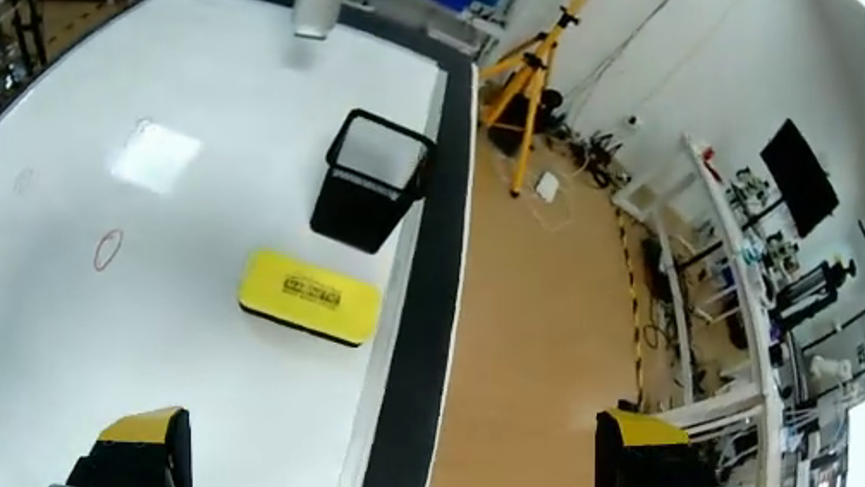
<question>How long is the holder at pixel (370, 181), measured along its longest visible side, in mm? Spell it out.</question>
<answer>one hundred eighteen millimetres</answer>
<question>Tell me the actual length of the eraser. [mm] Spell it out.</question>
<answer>one hundred fourteen millimetres</answer>
